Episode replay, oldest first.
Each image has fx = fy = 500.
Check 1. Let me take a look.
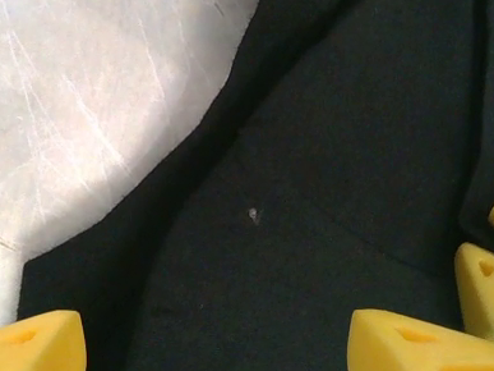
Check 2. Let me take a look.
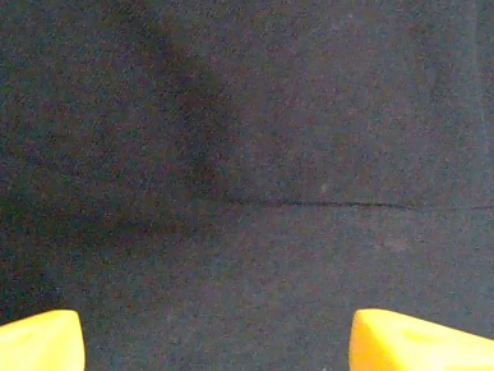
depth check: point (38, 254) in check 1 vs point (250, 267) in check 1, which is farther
Point (250, 267) in check 1.
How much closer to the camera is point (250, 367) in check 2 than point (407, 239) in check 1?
5.3 cm.
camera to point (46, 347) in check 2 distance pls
7.6 cm.
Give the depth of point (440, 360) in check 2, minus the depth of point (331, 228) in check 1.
-10.5 cm.
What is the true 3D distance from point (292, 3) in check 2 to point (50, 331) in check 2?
9.5 cm.
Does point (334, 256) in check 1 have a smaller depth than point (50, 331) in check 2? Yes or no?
No.
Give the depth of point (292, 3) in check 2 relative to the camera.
12.7 cm.
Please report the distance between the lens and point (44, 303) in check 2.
11.1 cm.
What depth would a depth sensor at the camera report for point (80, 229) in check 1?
14.3 cm.
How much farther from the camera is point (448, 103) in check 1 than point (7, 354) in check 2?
12.5 cm.
